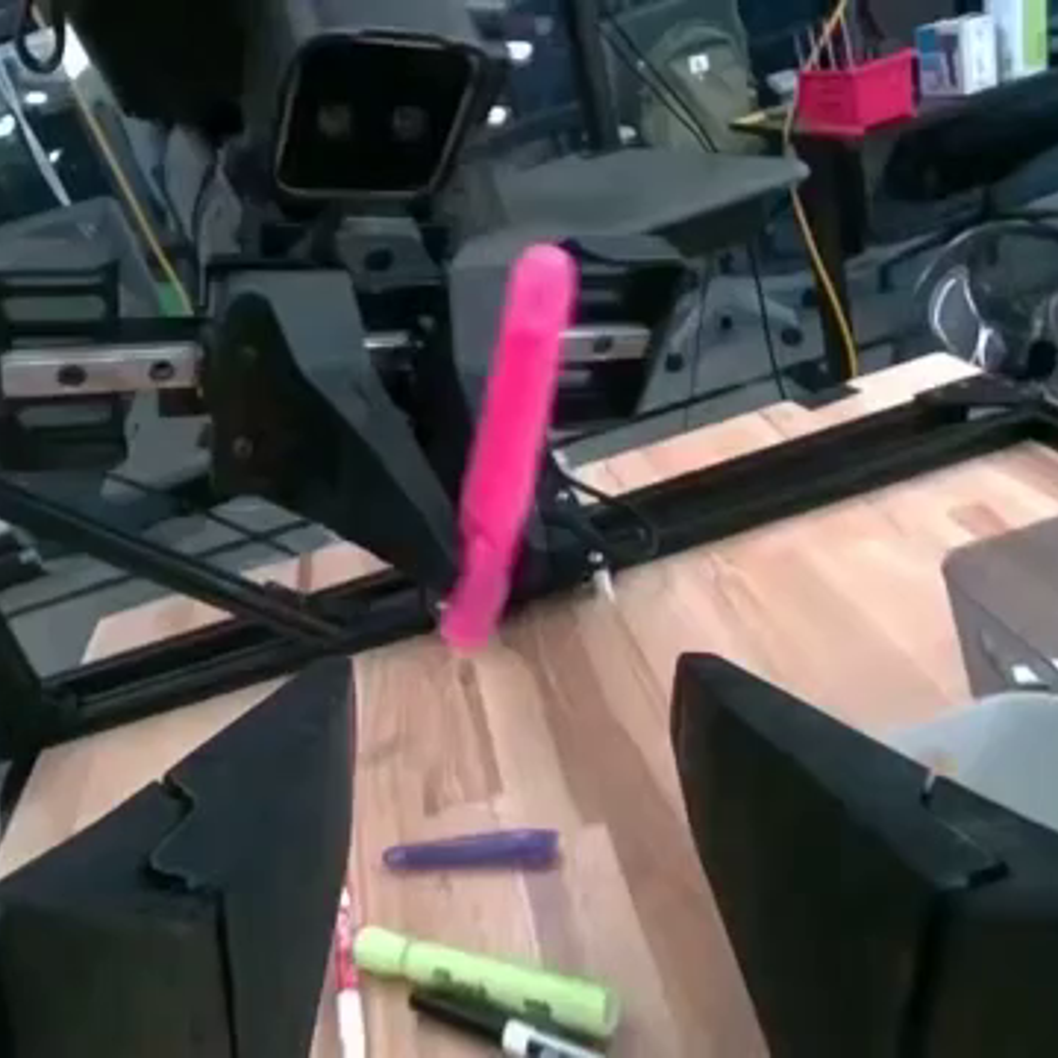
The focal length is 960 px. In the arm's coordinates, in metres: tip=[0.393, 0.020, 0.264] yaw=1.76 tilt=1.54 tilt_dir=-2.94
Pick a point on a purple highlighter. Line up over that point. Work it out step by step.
Purple highlighter: pixel (524, 850)
Spot straight below the gripper: below the picture
Error right in the picture ~ -0.051 m
Error up in the picture ~ 0.265 m
Picture right, in the arm's axes = (cos(yaw), sin(yaw)) = (cos(1.76), sin(1.76)) = (-0.188, 0.982)
Picture up, in the arm's axes = (-sin(yaw), cos(yaw)) = (-0.982, -0.188)
Move = error right * picture right + error up * picture up = -0.051 * (-0.188, 0.982) + 0.265 * (-0.982, -0.188) = (-0.251, -0.100) m
Target = tip + move = (0.393, 0.020) + (-0.251, -0.100) = (0.142, -0.080) m
Distance to move = sqrt((-0.251)**2 + (-0.100)**2) = 0.270 m
Lined up before the move (within 0.02 m)? 0.270 >= 0.02, so no
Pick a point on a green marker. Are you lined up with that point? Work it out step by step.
Green marker: pixel (551, 997)
Spot straight below the gripper: below the picture
Error right in the picture ~ -0.047 m
Error up in the picture ~ 0.177 m
Picture right, in the arm's axes = (cos(yaw), sin(yaw)) = (cos(1.76), sin(1.76)) = (-0.188, 0.982)
Picture up, in the arm's axes = (-sin(yaw), cos(yaw)) = (-0.982, -0.188)
Move = error right * picture right + error up * picture up = -0.047 * (-0.188, 0.982) + 0.177 * (-0.982, -0.188) = (-0.165, -0.079) m
Target = tip + move = (0.393, 0.020) + (-0.165, -0.079) = (0.228, -0.059) m
Distance to move = sqrt((-0.165)**2 + (-0.079)**2) = 0.183 m
Lined up (within 0.02 m)? 0.183 >= 0.02, so no
